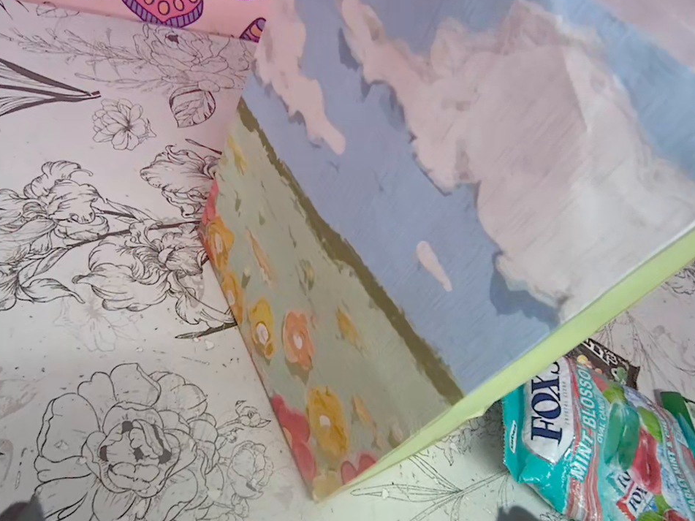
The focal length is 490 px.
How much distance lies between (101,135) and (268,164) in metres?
0.210

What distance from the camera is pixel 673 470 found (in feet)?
1.320

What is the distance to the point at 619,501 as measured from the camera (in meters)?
0.375

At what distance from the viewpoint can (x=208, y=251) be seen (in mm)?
374

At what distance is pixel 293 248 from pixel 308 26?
108 millimetres

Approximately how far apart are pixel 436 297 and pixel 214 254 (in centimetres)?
21.7

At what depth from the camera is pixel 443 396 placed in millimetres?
208

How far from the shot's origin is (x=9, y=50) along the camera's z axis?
1.349 ft

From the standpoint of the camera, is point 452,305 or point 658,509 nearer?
point 452,305

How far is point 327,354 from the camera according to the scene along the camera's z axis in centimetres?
26.9

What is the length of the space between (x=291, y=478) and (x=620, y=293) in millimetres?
220

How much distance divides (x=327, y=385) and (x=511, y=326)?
12.8 cm

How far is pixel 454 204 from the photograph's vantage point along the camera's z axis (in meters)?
0.183

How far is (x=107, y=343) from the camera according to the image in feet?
0.995

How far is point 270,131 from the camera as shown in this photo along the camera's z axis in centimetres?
27.5

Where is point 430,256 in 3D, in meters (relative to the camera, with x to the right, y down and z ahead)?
(0.030, -0.002, 0.197)

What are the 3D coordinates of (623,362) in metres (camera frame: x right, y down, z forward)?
(0.238, 0.084, 0.479)

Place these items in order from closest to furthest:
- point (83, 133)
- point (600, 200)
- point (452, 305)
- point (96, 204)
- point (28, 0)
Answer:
point (600, 200) < point (452, 305) < point (96, 204) < point (83, 133) < point (28, 0)

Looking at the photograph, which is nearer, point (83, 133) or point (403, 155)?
point (403, 155)

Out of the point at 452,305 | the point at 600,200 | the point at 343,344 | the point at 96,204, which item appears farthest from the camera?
the point at 96,204

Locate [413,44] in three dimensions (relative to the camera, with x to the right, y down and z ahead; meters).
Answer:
(0.022, -0.072, 0.181)

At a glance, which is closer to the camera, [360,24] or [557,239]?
[557,239]
